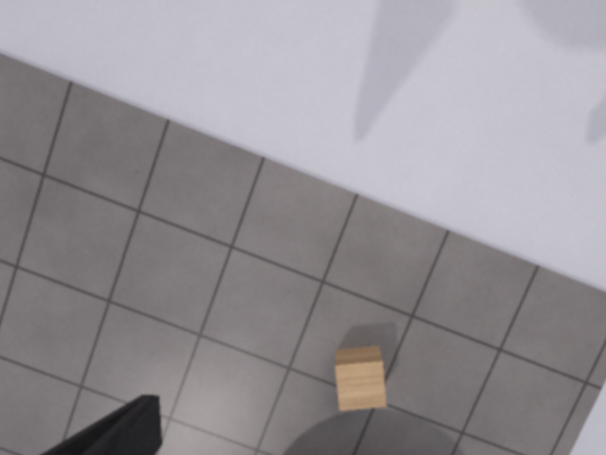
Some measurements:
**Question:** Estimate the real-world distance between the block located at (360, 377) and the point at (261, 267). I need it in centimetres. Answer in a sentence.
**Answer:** The vector from the block located at (360, 377) to the point at (261, 267) has a length of 7.1 centimeters.

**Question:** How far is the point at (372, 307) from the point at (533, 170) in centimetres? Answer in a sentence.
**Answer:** A straight line from the point at (372, 307) to the point at (533, 170) would be 10.2 centimeters long.

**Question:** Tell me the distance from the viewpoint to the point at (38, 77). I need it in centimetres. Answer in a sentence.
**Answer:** From the lens, the point at (38, 77) is about 22.4 centimeters away.

